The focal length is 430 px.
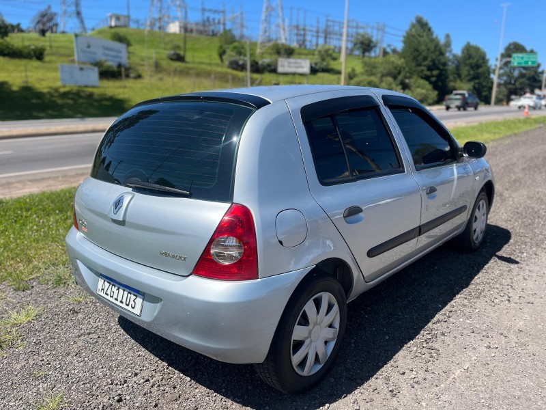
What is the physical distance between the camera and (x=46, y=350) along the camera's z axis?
291 cm

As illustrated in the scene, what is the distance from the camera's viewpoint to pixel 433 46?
66375 millimetres

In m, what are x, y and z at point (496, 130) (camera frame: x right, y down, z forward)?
(8.96, -2.97, 17.22)

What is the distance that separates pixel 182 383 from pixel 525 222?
5138 mm

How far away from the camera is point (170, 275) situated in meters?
2.29

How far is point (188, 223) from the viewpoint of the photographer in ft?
7.26

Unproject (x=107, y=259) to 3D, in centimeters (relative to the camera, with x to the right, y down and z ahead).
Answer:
(-100, 33, 260)

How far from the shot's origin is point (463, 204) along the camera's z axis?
4.16m

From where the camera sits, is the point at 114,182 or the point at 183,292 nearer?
the point at 183,292

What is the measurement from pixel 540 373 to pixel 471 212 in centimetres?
204

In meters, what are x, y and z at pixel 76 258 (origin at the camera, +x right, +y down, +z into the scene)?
(-1.31, 0.36, 2.86)

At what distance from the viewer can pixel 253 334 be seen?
7.08ft

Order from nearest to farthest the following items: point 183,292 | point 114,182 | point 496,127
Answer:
point 183,292 → point 114,182 → point 496,127

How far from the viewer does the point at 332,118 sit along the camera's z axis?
111 inches

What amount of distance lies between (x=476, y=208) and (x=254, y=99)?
3064mm

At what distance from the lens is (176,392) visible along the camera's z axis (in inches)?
99.7

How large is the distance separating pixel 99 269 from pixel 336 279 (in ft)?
4.78

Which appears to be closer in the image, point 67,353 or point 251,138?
point 251,138

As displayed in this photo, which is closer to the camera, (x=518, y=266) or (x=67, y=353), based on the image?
(x=67, y=353)

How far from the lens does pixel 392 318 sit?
11.0 feet

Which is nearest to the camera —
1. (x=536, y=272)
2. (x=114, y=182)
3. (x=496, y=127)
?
(x=114, y=182)

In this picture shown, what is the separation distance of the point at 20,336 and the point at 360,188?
102 inches

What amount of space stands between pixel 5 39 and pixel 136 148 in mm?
48470
